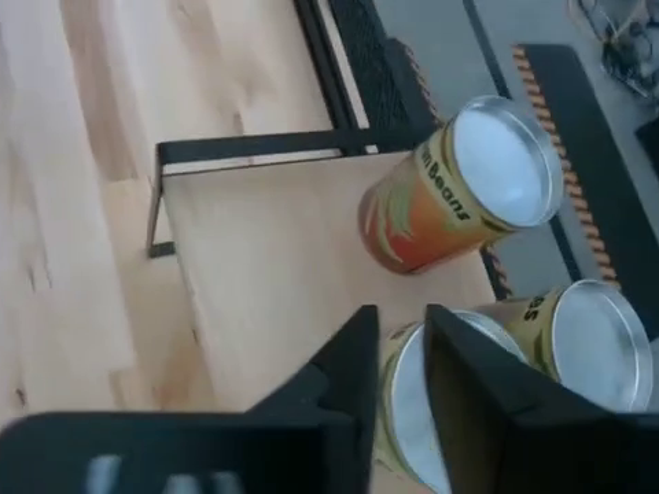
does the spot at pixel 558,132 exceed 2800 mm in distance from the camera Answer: No.
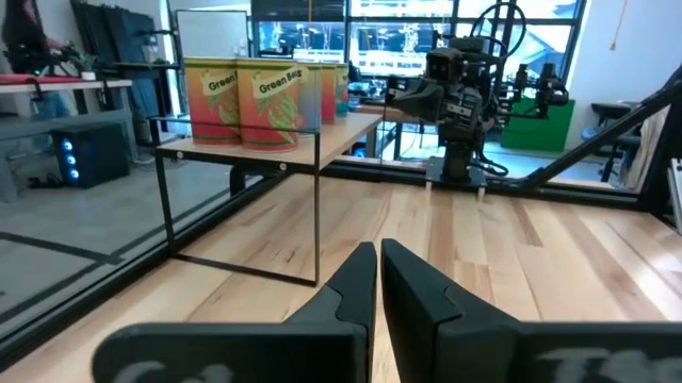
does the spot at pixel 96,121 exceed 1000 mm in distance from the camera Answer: Yes.
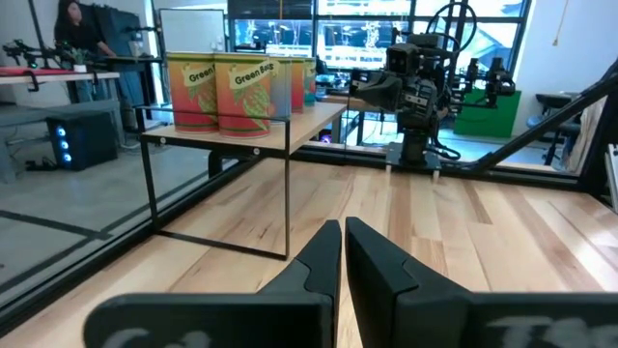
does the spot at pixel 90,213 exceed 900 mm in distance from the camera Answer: Yes.
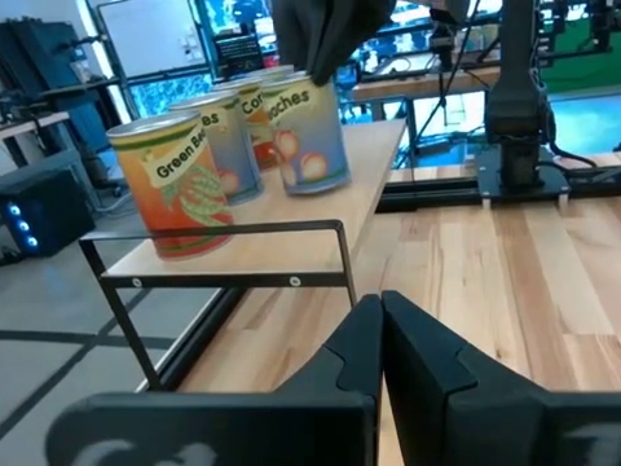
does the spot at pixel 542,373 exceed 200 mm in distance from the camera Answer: Yes.
